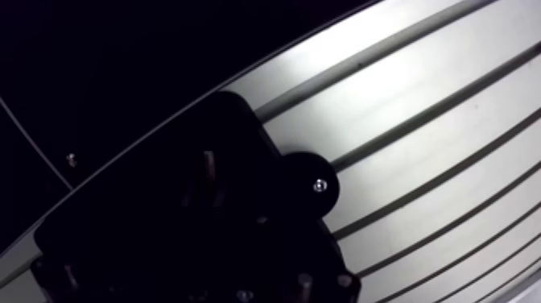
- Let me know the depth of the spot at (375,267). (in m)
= 0.226
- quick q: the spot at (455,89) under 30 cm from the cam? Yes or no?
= Yes.
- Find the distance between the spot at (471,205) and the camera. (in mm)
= 199
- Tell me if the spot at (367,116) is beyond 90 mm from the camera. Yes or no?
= Yes.
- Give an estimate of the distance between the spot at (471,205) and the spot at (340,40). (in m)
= 0.162
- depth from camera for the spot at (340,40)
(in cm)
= 15.0
